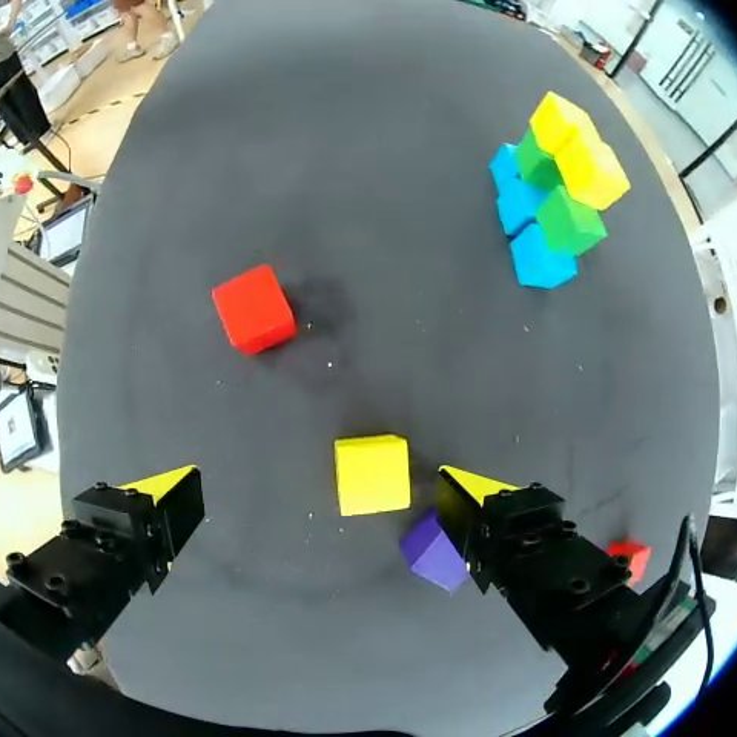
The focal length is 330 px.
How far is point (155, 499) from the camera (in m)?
0.075
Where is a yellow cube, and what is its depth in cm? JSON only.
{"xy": [370, 464], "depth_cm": 12.8}
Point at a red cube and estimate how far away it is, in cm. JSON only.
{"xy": [251, 303], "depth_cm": 14.0}
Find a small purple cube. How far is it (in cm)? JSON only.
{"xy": [432, 556], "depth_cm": 12.2}
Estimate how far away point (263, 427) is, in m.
0.161
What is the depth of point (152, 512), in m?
0.069
